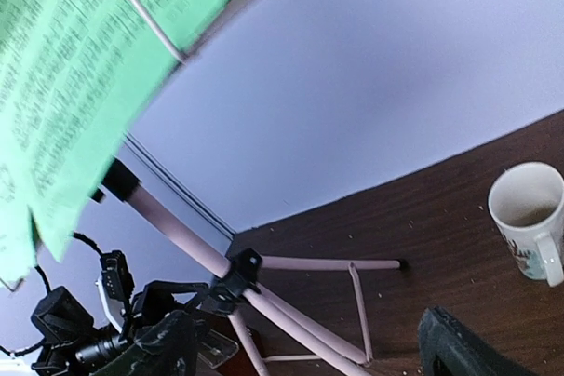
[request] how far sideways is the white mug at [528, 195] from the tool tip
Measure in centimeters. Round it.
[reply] Maybe 27 centimeters right.
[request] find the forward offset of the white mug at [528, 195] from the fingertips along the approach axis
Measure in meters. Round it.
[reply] About 0.21 meters along the axis.
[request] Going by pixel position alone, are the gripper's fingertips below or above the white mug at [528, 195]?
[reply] The gripper's fingertips appear below the white mug at [528, 195] in the camera image.
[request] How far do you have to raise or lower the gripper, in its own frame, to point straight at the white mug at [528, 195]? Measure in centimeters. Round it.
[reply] Move 8 centimeters down.
